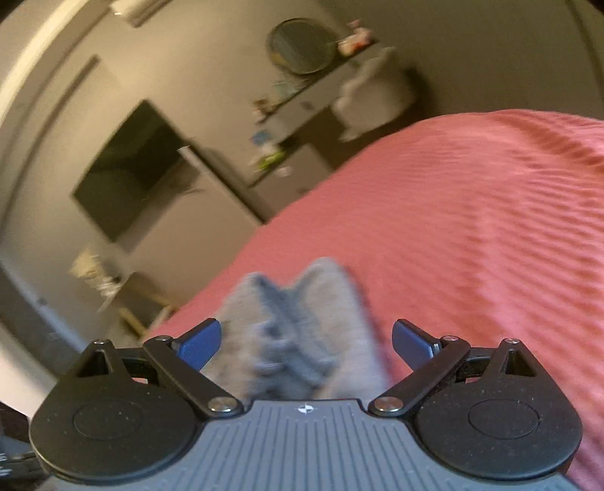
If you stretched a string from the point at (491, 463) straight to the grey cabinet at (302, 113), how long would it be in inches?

The 3D distance between the point at (491, 463) and the grey cabinet at (302, 113) comes to 65.7 inches.

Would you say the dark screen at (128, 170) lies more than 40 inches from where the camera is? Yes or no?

yes

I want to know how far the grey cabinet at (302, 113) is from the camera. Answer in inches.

The camera is separated from the grey cabinet at (302, 113) by 57.9 inches.

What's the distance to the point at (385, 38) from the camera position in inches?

The scene depth at the point at (385, 38) is 50.3 inches.

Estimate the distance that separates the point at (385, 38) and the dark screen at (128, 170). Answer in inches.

Going straight from the point at (385, 38) to the dark screen at (128, 170) covers 77.2 inches.

